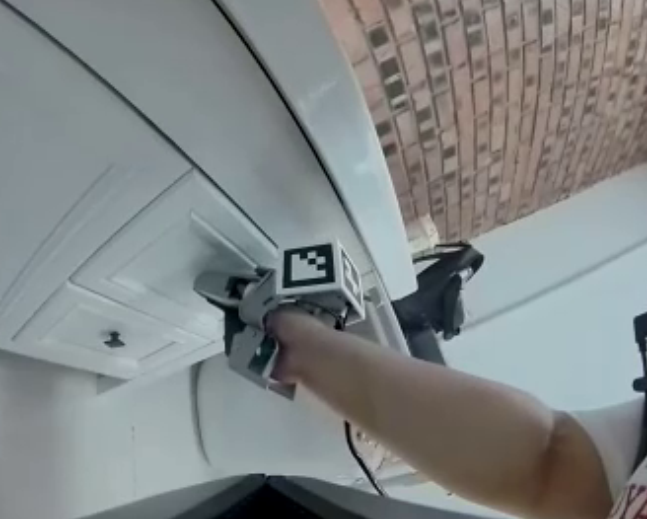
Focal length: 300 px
### What distance is there between the spot at column 131, row 470 and the drawer at column 166, row 251 in centimeters?
65.7 centimeters

### checking depth order, the spot at column 462, row 158 or the drawer at column 166, row 251 nearer the camera?
the drawer at column 166, row 251

### Which is closest to the camera between the spot at column 131, row 470 and the spot at column 287, row 443?
the spot at column 131, row 470

### Estimate the distance from the camera to the spot at column 399, row 141. Use centimeters.
98.1 centimeters

